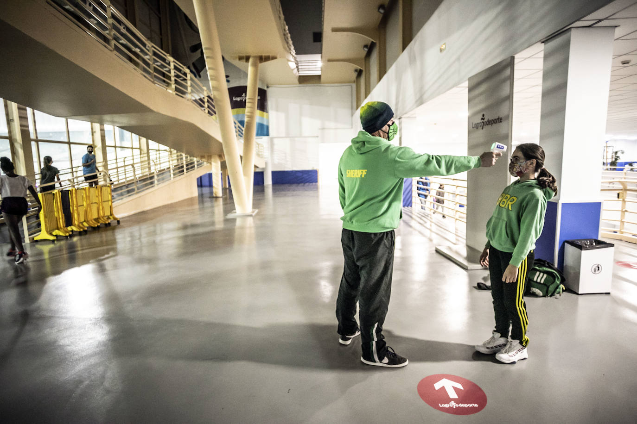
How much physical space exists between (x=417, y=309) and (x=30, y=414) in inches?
113

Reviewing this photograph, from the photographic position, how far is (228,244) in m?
6.41

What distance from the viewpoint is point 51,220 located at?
7.25 m

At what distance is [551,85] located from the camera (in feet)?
11.5

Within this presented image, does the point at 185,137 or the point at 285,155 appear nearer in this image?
the point at 185,137

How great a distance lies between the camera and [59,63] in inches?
193

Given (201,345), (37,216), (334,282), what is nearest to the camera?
(201,345)

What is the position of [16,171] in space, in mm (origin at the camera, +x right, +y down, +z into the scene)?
(-9287, -1233, 10758)

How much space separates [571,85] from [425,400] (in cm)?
317

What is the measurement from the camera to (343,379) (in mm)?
2230

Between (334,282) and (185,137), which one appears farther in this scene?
(185,137)

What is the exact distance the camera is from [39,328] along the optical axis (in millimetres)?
3121

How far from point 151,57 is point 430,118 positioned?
7.75 m

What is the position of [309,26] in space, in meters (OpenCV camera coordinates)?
(-0.52, -10.72, 20.16)

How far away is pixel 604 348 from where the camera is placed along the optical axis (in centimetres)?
250

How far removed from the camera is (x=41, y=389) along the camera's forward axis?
2.23 meters

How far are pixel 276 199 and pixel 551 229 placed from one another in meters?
11.5

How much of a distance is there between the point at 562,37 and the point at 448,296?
271 centimetres

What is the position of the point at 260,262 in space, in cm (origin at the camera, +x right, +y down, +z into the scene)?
(-86, 74, 514)

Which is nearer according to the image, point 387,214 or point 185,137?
point 387,214

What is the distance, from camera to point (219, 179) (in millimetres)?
16297

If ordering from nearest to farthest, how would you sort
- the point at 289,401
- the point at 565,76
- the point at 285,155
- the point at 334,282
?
1. the point at 289,401
2. the point at 565,76
3. the point at 334,282
4. the point at 285,155

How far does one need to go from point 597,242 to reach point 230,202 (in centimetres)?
1209
